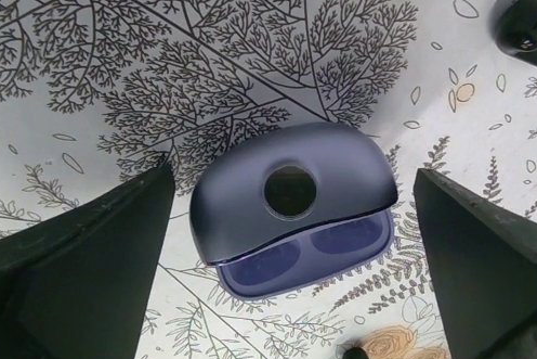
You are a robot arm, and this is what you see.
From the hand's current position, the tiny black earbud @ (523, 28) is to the right.
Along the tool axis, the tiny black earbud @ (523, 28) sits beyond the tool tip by 2.9 centimeters.
